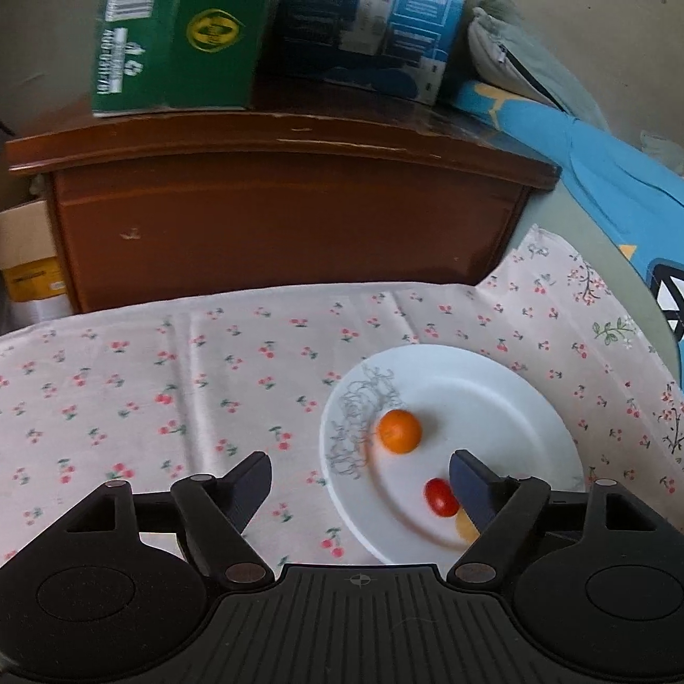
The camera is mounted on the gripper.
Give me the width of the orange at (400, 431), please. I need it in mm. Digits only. 30
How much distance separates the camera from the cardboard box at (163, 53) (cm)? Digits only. 16.6
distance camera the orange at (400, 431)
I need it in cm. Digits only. 25.6
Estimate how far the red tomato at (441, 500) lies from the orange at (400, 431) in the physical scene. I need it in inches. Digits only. 2.1
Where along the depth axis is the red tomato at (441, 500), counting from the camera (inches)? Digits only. 9.0
